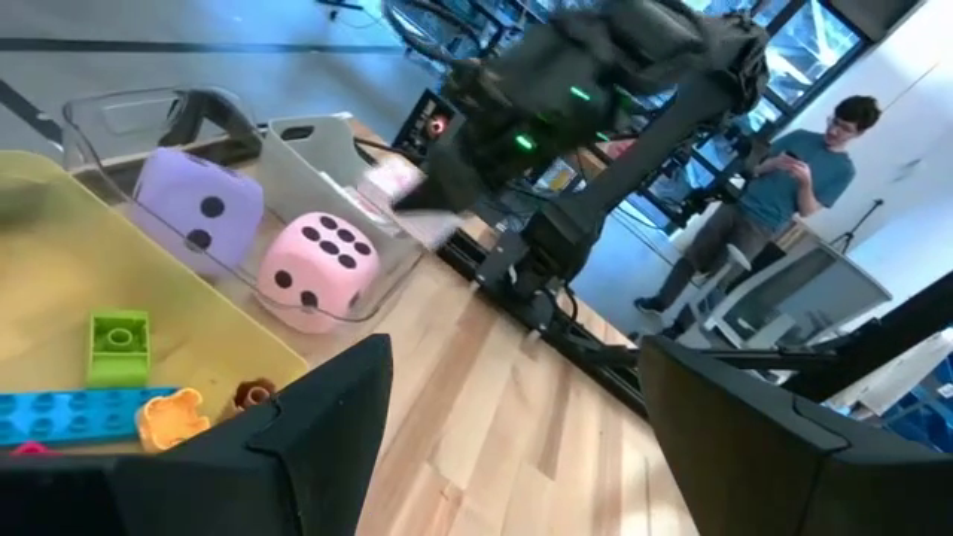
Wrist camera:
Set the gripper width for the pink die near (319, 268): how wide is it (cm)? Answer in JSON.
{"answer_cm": 8.3}
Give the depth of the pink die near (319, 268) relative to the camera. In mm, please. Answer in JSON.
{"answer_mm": 392}
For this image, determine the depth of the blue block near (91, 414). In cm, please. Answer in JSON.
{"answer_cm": 28.7}
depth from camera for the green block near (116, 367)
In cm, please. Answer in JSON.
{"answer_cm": 30.7}
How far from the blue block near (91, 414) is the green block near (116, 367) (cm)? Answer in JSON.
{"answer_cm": 3.2}
